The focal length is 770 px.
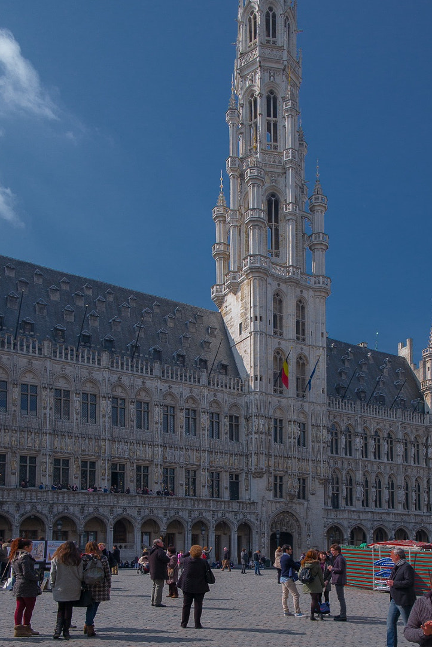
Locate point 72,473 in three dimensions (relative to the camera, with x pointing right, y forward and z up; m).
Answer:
(-9.58, 52.97, -10.01)

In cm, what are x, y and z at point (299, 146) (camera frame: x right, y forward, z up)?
(794, 7232, 1680)

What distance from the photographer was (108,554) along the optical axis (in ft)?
116

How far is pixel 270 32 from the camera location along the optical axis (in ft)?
246

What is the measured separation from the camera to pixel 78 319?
2291 inches

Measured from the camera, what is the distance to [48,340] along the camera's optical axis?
5322cm

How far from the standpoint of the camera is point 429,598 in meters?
6.83

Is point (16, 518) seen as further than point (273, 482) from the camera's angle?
No

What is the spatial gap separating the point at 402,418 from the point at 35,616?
6433cm

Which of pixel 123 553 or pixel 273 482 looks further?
pixel 273 482

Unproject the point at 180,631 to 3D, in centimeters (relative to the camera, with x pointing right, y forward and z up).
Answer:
(-67, 1524, -594)

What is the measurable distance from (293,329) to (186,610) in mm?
51866

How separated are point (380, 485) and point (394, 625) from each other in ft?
207

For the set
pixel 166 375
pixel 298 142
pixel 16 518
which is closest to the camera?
pixel 16 518

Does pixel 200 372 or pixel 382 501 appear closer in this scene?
pixel 200 372

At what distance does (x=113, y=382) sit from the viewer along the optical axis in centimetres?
5612

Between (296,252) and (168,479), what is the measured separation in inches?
912

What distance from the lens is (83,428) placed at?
178 ft

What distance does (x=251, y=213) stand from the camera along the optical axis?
66.1 meters

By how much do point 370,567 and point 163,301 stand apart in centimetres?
4034

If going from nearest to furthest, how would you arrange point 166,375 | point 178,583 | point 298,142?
point 178,583 → point 166,375 → point 298,142

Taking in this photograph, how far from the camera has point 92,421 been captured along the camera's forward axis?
2157 inches

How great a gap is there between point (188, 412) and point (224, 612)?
41.0m
